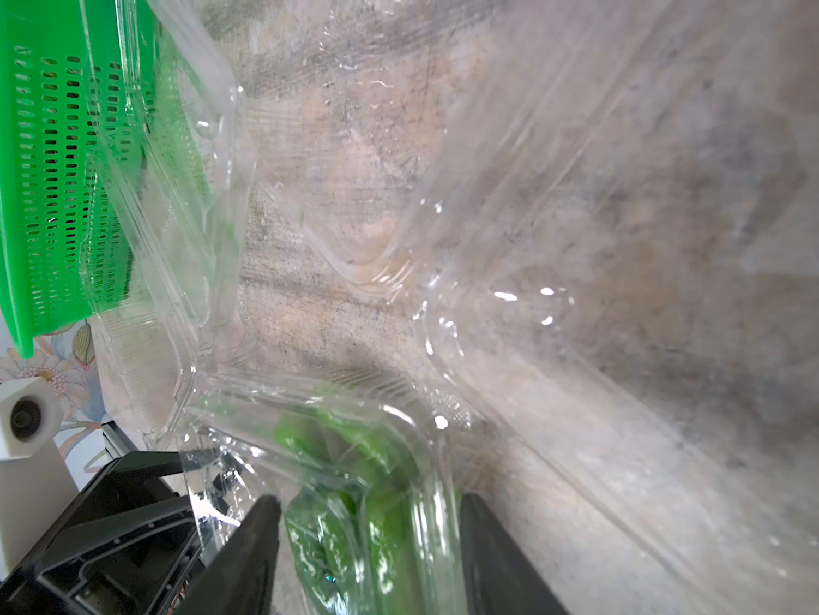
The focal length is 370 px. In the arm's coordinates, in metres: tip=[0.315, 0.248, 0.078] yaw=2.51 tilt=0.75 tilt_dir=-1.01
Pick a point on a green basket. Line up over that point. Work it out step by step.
Green basket: pixel (22, 87)
Where the gripper would land: (482, 424)
Offset right in the picture ≈ -0.263 m
Offset up in the picture ≈ 0.148 m
Picture right, in the arm's axes = (cos(yaw), sin(yaw)) = (cos(2.51), sin(2.51)) = (-0.807, 0.590)
Picture up, in the arm's axes = (-sin(yaw), cos(yaw)) = (-0.590, -0.807)
Move = offset right × picture right + offset up × picture up = -0.263 × (-0.807, 0.590) + 0.148 × (-0.590, -0.807) = (0.125, -0.275) m
New position = tip + move = (0.315, 0.248) + (0.125, -0.275) = (0.440, -0.027) m
Length of the move = √(0.125² + (-0.275)²) = 0.302 m
Lined up before the move (within 0.02 m)? 0.302 ≥ 0.02, so no
